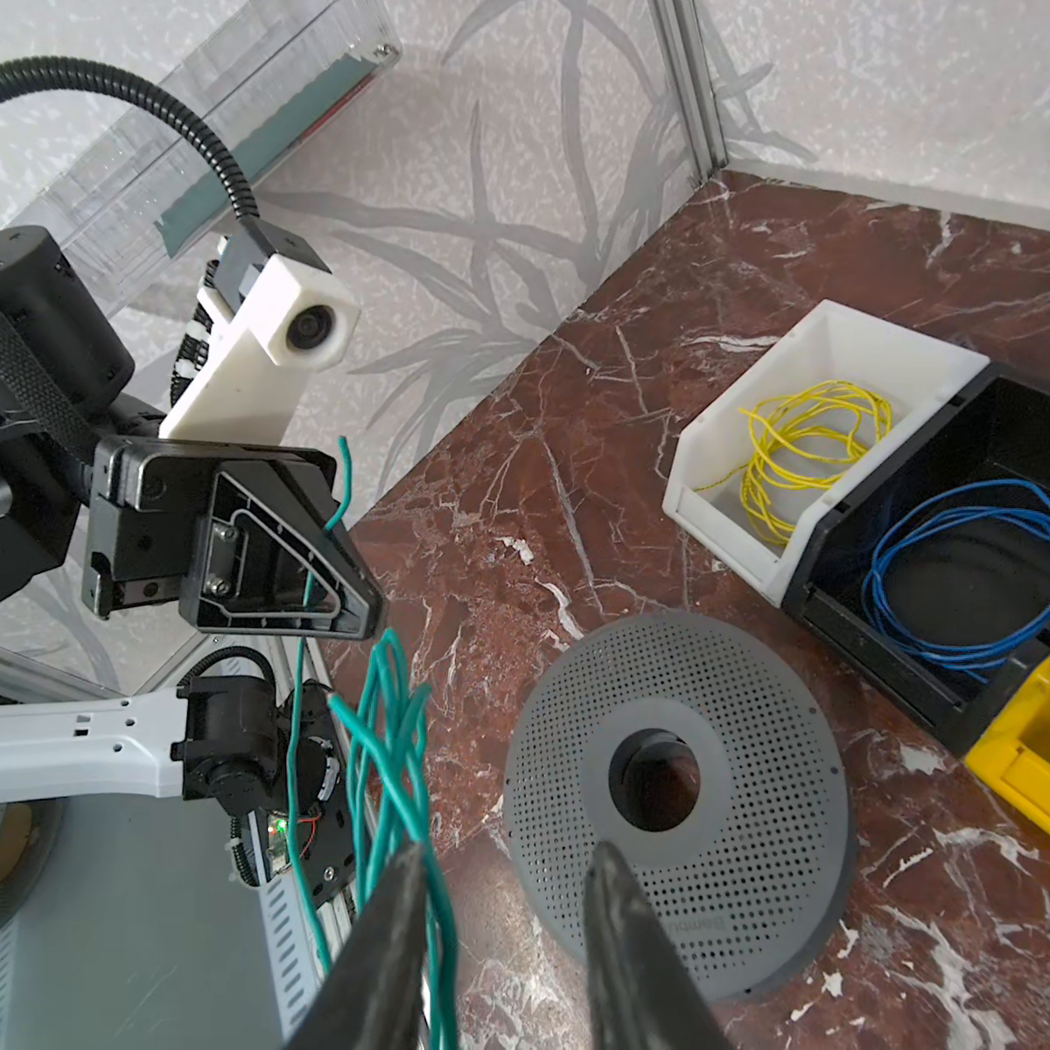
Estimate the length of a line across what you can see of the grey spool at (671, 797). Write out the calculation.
Actual size ~ 20.1 cm
Endpoints: (510, 746), (854, 855)
Size in pixels = sqrt((854 - 510)**2 + (855 - 746)**2) = 361 px
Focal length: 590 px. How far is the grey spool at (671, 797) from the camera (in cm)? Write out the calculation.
Depth = focal length * actual size / size in pixels = 590 * 20.1 / 361 = 32.9 cm
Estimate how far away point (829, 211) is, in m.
0.596
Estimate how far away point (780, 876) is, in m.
0.296
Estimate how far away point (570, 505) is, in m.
0.575
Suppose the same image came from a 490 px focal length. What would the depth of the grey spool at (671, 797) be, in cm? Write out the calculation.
Depth = focal length * actual size / size in pixels = 490 * 20.1 / 361 = 27.3 cm
